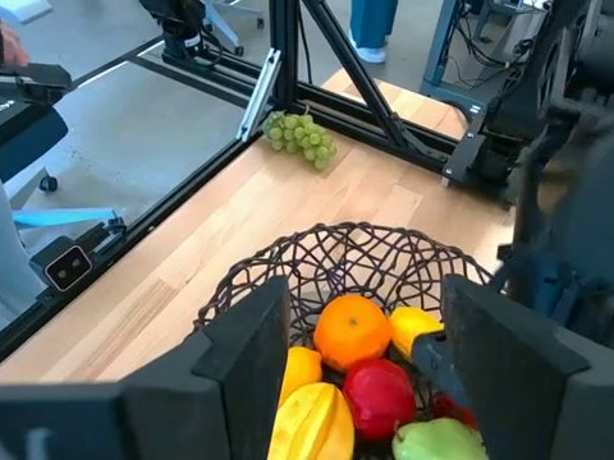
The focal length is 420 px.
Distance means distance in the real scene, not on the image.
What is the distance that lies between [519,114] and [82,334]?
0.57 meters

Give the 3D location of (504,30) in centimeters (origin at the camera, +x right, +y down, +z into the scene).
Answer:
(120.3, -121.8, 244.3)

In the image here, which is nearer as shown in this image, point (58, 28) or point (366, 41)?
point (366, 41)

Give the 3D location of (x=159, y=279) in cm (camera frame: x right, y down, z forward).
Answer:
(-17.8, 6.0, 51.3)

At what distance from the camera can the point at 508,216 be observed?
587 millimetres

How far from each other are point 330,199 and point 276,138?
140mm

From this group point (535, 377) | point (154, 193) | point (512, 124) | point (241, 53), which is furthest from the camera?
point (241, 53)

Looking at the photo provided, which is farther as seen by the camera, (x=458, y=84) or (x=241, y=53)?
(x=241, y=53)

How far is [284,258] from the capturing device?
0.53 metres

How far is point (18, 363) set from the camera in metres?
0.44

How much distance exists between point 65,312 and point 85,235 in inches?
3.50

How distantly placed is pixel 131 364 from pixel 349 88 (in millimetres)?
583

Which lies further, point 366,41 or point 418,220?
point 366,41

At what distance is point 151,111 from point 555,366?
2354 millimetres

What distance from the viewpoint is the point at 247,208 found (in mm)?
590

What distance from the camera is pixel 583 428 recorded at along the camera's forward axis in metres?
0.05

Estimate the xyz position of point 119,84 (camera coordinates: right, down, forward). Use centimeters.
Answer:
(-102.9, -80.0, 232.7)

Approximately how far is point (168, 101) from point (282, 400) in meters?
2.17

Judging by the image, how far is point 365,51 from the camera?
7.784 feet

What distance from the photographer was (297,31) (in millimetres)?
648

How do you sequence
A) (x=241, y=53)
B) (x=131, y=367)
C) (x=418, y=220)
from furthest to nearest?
(x=241, y=53)
(x=418, y=220)
(x=131, y=367)

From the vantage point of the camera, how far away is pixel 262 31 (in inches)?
107.97

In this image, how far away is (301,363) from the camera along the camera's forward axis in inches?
15.24
